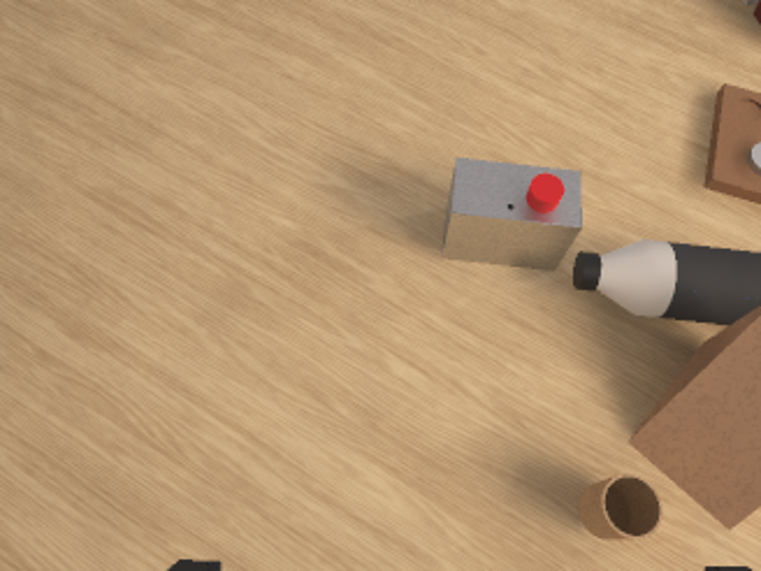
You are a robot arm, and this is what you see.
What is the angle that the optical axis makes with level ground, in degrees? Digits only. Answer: 67
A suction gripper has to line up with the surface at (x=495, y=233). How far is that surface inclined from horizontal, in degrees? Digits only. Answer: 90
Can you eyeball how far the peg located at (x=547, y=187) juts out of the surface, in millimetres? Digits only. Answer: 14
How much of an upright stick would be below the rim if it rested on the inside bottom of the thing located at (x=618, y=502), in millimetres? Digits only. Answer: 49
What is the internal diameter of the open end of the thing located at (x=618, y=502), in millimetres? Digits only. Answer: 35
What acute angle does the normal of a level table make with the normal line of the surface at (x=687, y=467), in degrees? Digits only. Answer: 46
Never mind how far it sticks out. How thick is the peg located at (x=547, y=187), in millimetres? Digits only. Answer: 24
